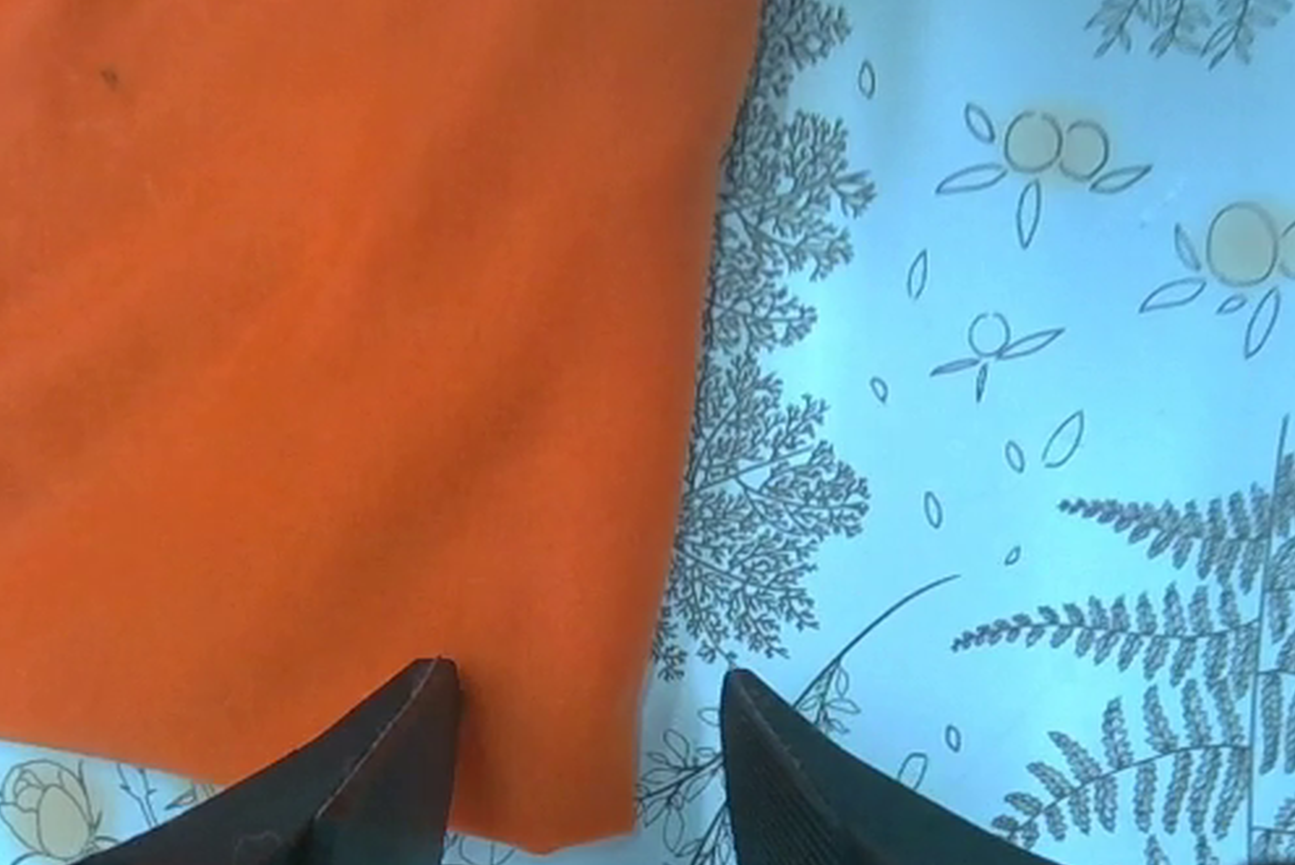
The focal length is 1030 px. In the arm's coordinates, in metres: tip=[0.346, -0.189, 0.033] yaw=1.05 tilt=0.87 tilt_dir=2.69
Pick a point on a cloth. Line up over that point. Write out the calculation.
Cloth: at (241, 280)
Where the gripper would land: (587, 678)
Error right in the image ≈ -0.054 m
Error up in the image ≈ 0.061 m
Image right, in the arm's axes = (cos(yaw), sin(yaw)) = (cos(1.05), sin(1.05)) = (0.498, 0.867)
Image up, in the arm's axes = (-sin(yaw), cos(yaw)) = (-0.867, 0.498)
Move = error right × image right + error up × image up = -0.054 × (0.498, 0.867) + 0.061 × (-0.867, 0.498) = (-0.080, -0.016) m
Target = tip + move = (0.346, -0.189) + (-0.080, -0.016) = (0.266, -0.205) m
Length of the move = √((-0.080)² + (-0.016)²) = 0.082 m
Lined up already (within 0.02 m)? 0.082 ≥ 0.02, so no
